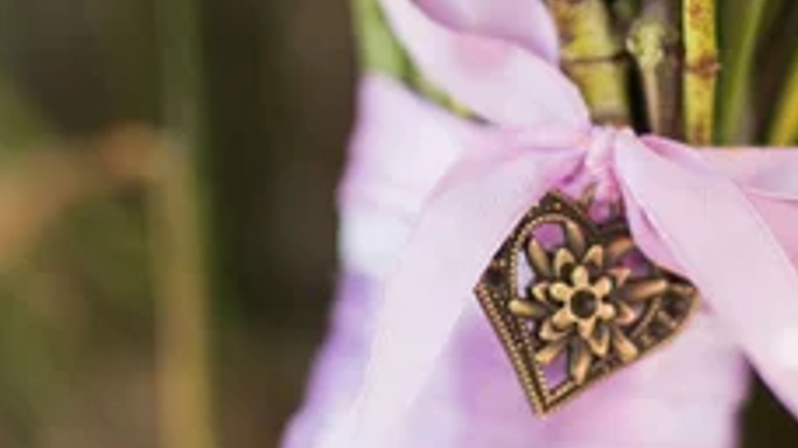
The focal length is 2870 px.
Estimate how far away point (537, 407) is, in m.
0.423
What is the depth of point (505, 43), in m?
0.426
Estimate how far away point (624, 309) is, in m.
0.422
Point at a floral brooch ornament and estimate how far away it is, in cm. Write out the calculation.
Position in the image: (579, 302)
Endpoints: (477, 288), (687, 316)
Size in the image = √((687 - 477)² + (316 - 288)²) = 212 px
Actual size ≈ 3.1 cm
Distance from the camera = focal length · actual size / size in the image = 2870 · 3.1 / 212 = 42.0 cm
